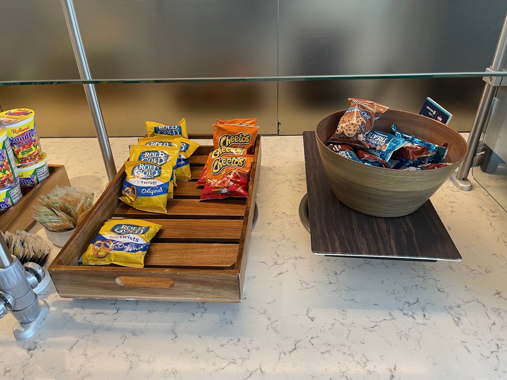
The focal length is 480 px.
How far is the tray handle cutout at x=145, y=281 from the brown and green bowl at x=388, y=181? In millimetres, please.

471 mm

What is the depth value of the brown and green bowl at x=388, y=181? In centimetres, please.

87.4 cm

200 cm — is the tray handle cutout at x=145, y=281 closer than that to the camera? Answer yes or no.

Yes

